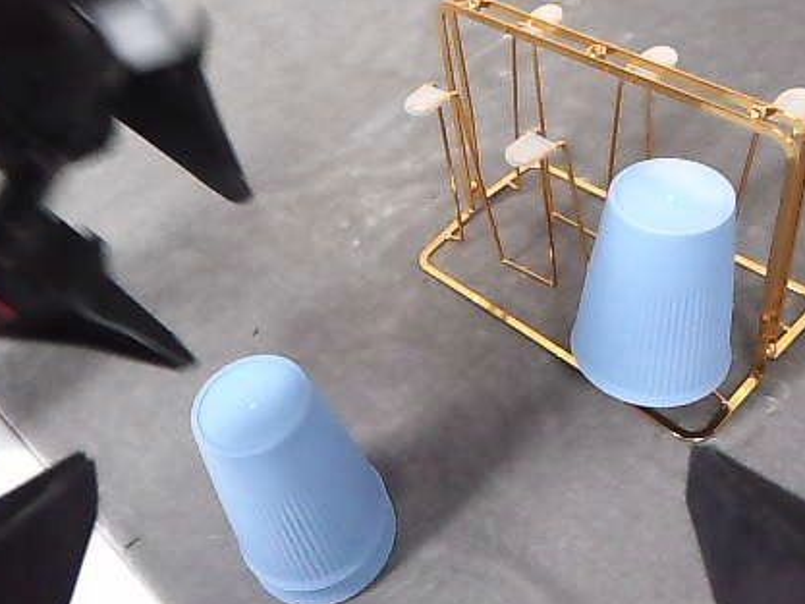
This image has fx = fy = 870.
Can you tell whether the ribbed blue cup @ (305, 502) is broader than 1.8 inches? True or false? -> True
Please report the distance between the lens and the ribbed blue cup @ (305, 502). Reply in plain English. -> About 16.0 inches from the camera.
